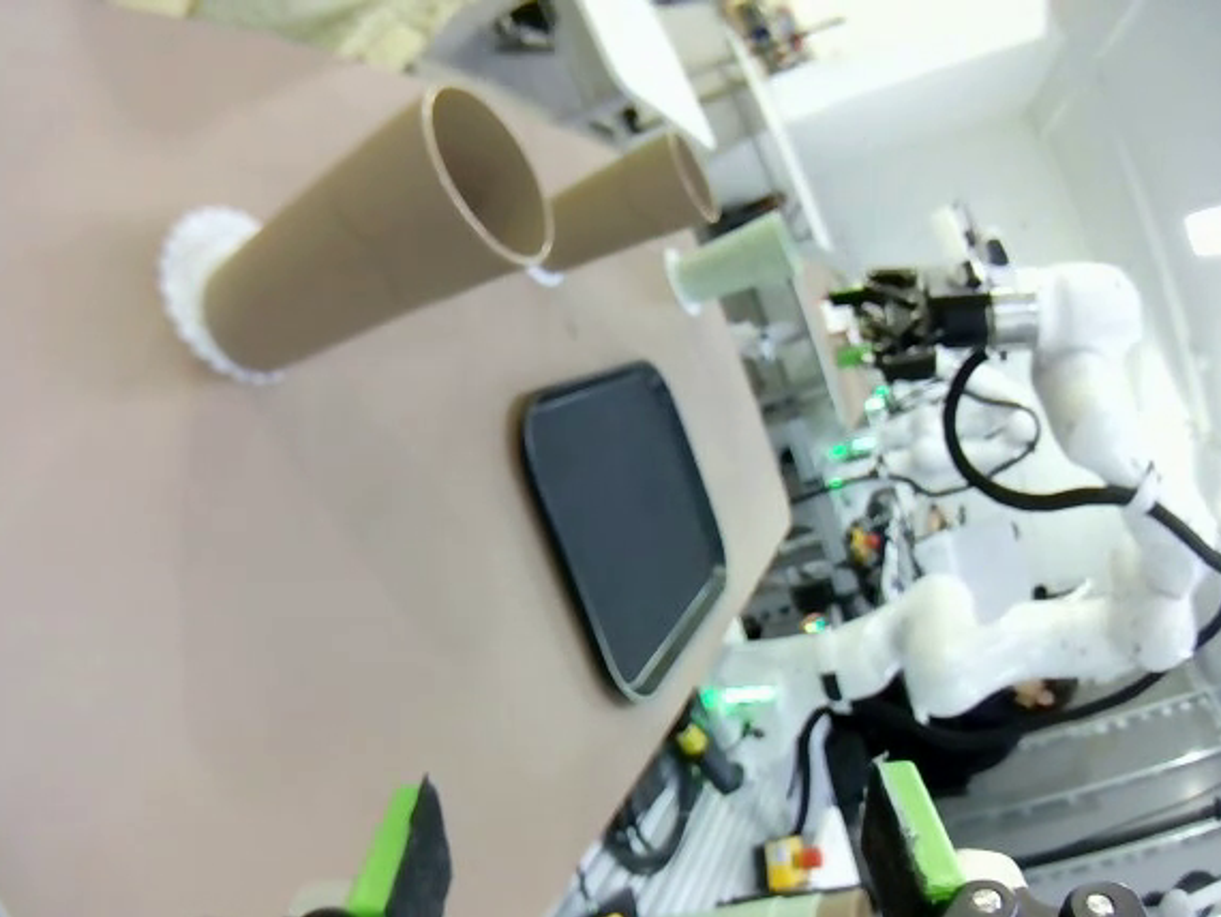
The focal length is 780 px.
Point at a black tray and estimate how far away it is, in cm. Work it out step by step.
Pixel: (611, 465)
Edge pixels: (579, 382), (680, 651)
Apparent size = sqrt((680 - 579)^2 + (651 - 382)^2) = 287 px
Actual size ≈ 26.1 cm
Depth = focal length * actual size / apparent size = 780 * 26.1 / 287 = 70.9 cm
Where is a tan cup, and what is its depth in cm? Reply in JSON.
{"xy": [433, 208], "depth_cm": 27.1}
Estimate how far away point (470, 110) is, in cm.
31.0
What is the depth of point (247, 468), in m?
0.35
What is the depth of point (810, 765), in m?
1.28
